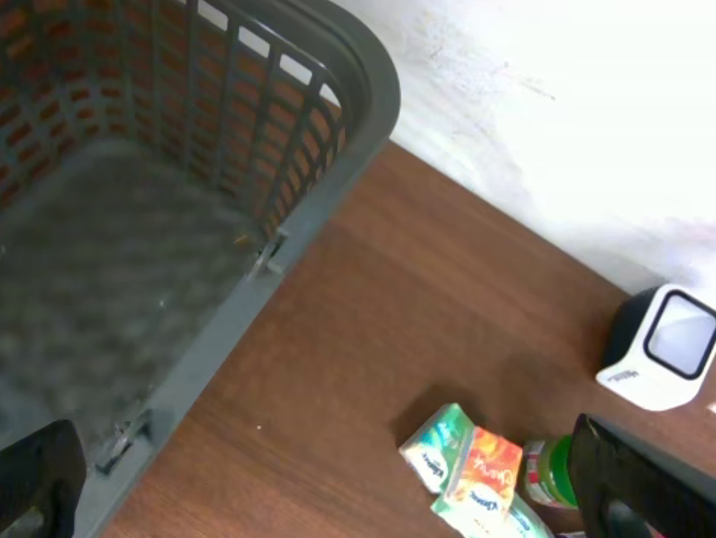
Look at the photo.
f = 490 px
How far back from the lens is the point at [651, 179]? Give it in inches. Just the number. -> 20.5
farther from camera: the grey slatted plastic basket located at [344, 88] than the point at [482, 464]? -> nope
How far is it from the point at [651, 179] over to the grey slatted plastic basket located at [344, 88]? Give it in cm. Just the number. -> 37.5
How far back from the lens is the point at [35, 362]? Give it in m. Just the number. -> 0.404
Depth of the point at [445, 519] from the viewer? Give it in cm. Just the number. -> 47.0
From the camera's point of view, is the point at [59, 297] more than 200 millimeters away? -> yep
